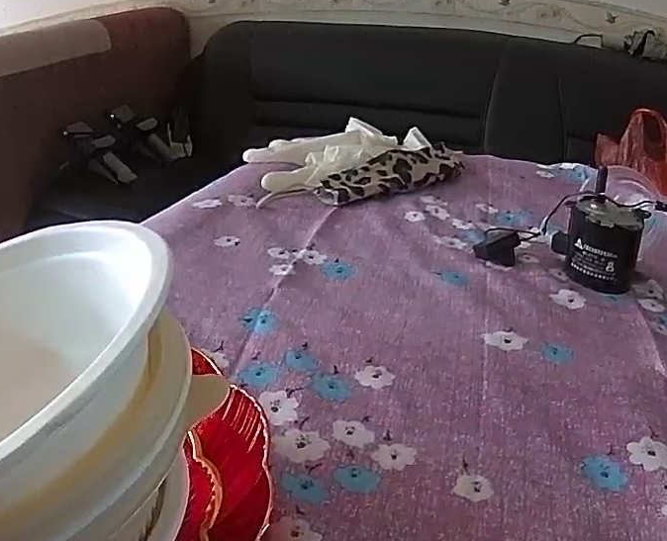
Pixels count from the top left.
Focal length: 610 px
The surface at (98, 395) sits 12.4 centimeters from the camera.
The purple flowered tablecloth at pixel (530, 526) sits 23.2 centimeters from the camera.
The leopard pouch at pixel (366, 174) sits 58.4 centimeters from the camera.
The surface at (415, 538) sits 22.8 centimeters from the camera.
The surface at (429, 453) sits 27.5 centimeters from the camera.
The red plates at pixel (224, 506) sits 20.2 centimeters from the camera.
